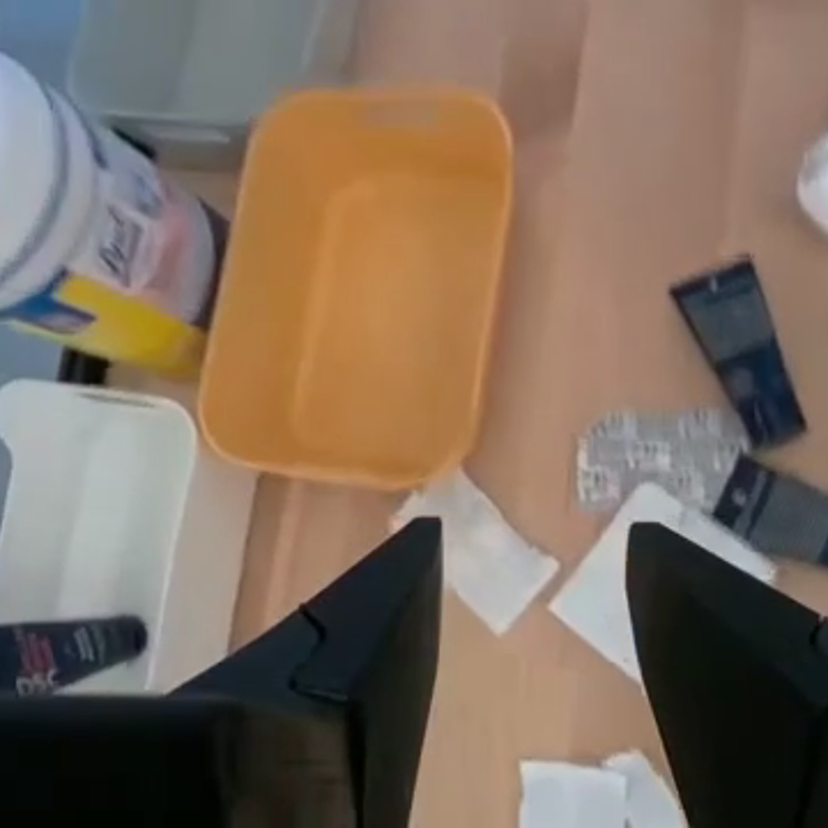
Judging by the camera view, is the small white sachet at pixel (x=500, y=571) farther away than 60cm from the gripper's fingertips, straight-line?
No
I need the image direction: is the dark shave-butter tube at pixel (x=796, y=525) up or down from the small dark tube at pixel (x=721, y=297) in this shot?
Down
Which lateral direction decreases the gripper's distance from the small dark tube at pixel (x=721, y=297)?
Right
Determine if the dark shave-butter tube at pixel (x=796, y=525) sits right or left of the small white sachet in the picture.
Right
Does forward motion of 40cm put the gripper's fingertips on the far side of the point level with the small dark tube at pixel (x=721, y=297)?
Yes
